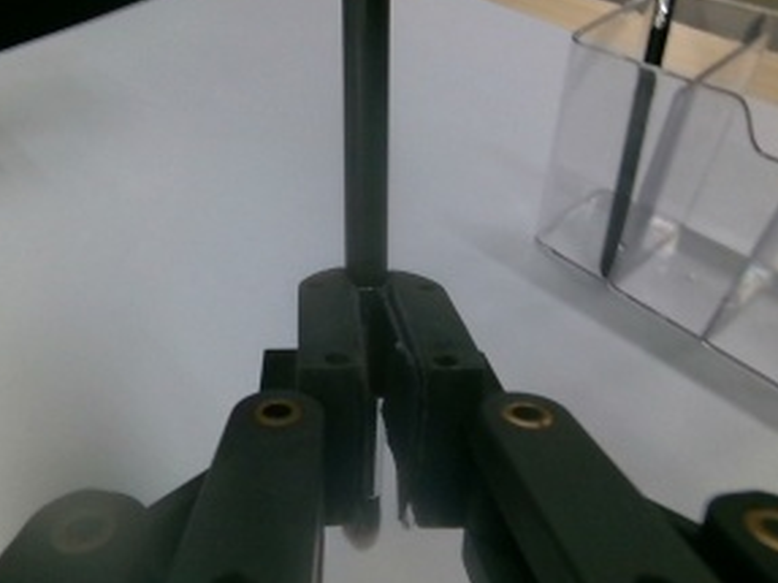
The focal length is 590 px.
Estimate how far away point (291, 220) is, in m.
0.312
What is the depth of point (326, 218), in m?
0.311
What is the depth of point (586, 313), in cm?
24.9
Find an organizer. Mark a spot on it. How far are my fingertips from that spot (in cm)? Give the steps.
Where the fingertips would meet: pixel (359, 328), depth ≈ 11.2 cm
Organizer: pixel (752, 261), depth ≈ 20.0 cm
Ahead = object depth − fingertip depth = 20.0 − 11.2 = 8.8 cm
Right of the fingertips ≈ 14.2 cm
Down from the fingertips ≈ -1.6 cm
Straight-line distance = √(ahead² + right² + down²) = √(8.8² + 14.2² + (-1.6)²) = 16.8 cm
